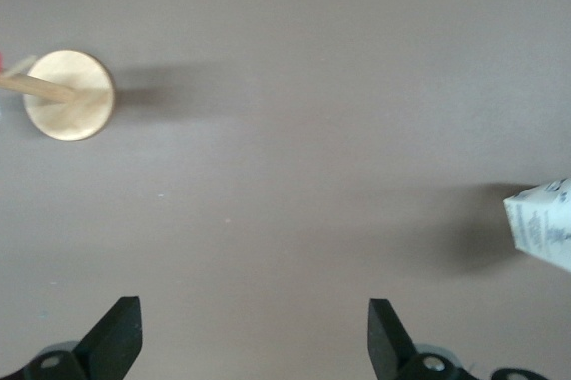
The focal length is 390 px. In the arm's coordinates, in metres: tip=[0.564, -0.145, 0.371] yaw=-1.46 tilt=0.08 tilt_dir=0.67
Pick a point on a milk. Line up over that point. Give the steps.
Milk: pixel (560, 225)
Going straight down, the gripper lands at: (283, 214)
Error right in the picture: about 0.324 m
Error up in the picture: about -0.008 m
Picture right, in the arm's axes = (cos(yaw), sin(yaw)) = (cos(-1.46), sin(-1.46)) = (0.111, -0.994)
Picture up, in the arm's axes = (-sin(yaw), cos(yaw)) = (0.994, 0.111)
Move = error right * picture right + error up * picture up = 0.324 * (0.111, -0.994) + (-0.008) * (0.994, 0.111) = (0.028, -0.323) m
Goal = tip + move = (0.564, -0.145) + (0.028, -0.323) = (0.592, -0.468) m
Length of the move = sqrt(0.028^2 + (-0.323)^2) = 0.324 m
Lined up to begin with (within 0.02 m)? 0.324 >= 0.02, so no
